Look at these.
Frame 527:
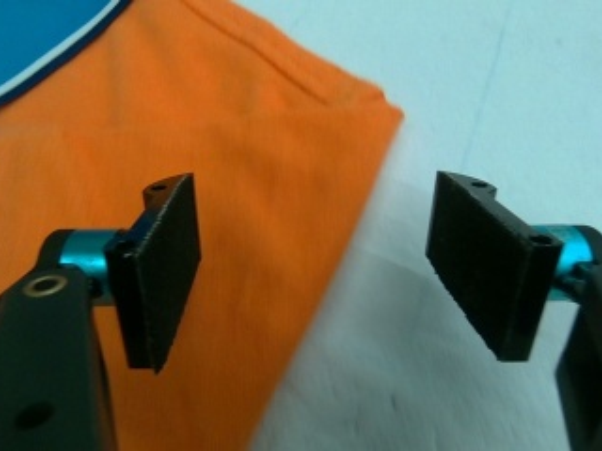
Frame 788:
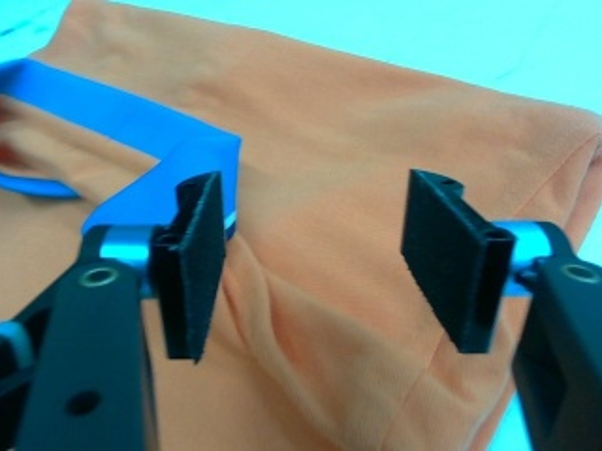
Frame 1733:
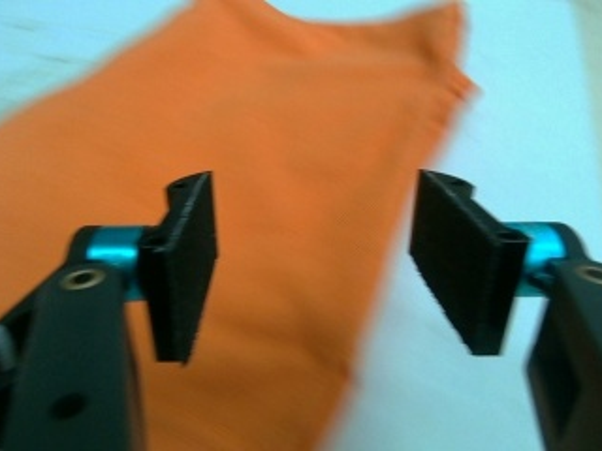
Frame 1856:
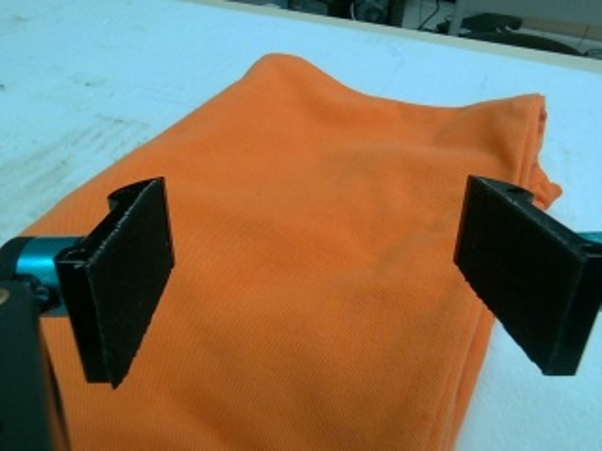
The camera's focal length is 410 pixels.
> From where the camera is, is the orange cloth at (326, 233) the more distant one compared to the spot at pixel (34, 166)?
no
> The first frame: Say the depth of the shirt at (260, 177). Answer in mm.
roughly 124 mm
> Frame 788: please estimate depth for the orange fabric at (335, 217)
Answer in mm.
roughly 193 mm
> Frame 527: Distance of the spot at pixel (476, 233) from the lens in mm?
roughly 81 mm
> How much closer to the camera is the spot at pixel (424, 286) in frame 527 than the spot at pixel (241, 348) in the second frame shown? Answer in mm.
45 mm
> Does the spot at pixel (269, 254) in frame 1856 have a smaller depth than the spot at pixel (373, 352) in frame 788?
no
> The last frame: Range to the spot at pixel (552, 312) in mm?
roughly 77 mm
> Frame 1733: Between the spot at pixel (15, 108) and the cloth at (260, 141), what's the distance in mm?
roughly 169 mm
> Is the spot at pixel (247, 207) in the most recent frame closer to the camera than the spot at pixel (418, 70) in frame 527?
no
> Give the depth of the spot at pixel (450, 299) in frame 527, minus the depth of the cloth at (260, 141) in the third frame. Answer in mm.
-106 mm
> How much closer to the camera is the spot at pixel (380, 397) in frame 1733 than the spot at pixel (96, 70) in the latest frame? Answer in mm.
211 mm
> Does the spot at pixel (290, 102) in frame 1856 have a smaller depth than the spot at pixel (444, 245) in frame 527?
no
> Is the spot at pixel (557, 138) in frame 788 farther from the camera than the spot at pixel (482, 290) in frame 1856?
yes
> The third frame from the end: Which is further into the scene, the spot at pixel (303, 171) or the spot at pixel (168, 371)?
the spot at pixel (303, 171)
